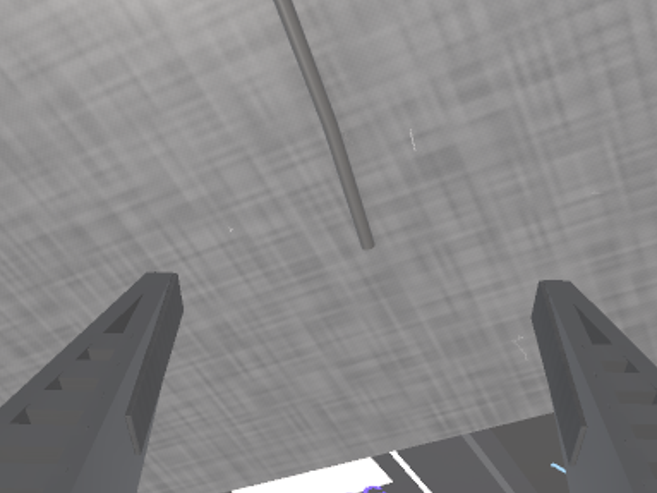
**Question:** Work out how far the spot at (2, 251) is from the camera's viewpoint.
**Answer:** Roughly 23.7 centimeters.

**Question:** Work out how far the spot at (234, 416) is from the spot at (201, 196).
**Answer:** Roughly 10.4 centimeters.

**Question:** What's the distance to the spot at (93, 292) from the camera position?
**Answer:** Roughly 24.7 centimeters.

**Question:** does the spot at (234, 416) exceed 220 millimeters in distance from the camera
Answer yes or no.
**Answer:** Yes.

